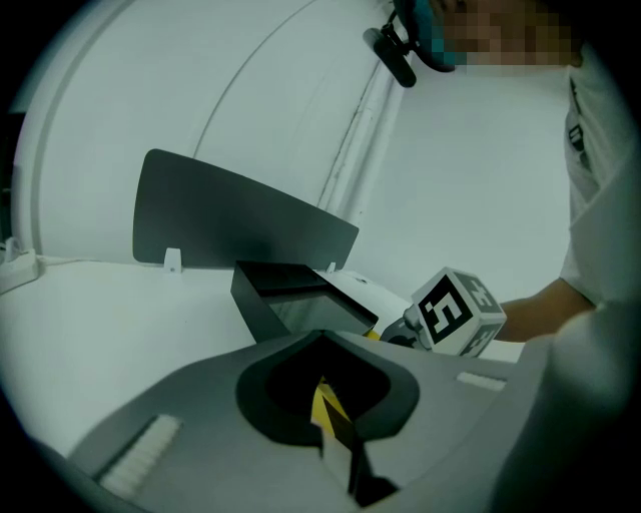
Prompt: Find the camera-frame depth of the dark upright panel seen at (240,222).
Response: about 353 millimetres

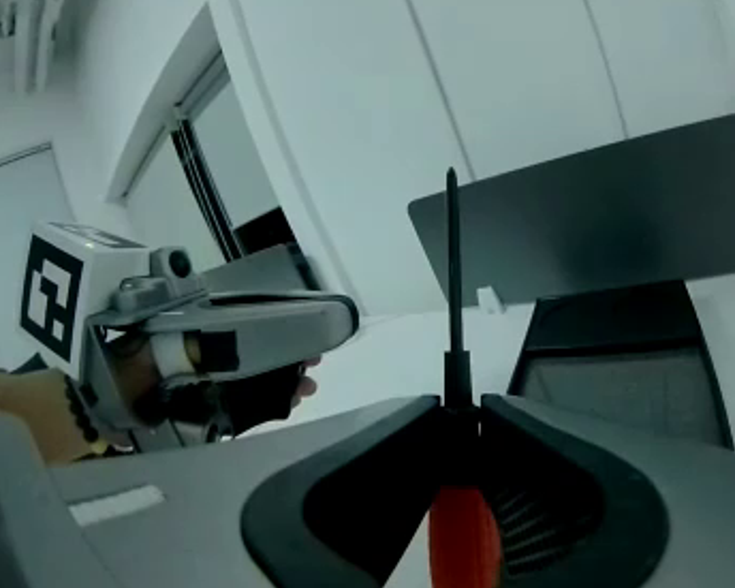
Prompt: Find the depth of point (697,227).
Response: about 295 millimetres

